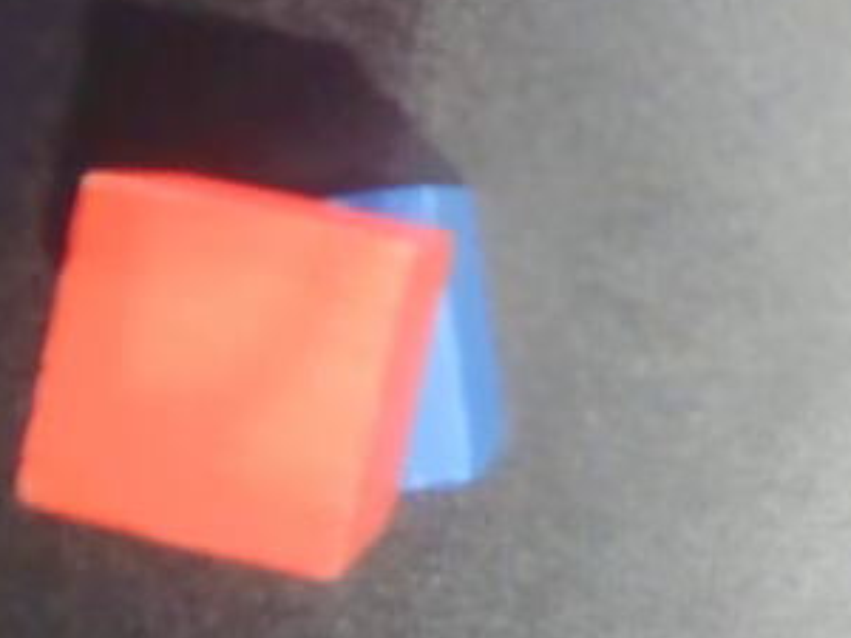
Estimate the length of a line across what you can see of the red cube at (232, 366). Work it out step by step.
Physical size: about 3.4 cm
Endpoints: (192, 551), (271, 191)
Apparent size = sqrt((271 - 192)^2 + (551 - 191)^2) = 369 px
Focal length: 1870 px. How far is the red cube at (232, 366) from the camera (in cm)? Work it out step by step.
Depth = focal length * physical size / apparent size = 1870 * 3.4 / 369 = 17.2 cm
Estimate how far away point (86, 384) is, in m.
0.170
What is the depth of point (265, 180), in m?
0.231
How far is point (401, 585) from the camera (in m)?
0.223
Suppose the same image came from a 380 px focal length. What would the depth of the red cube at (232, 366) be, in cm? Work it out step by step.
Depth = focal length * physical size / apparent size = 380 * 3.4 / 369 = 3.5 cm
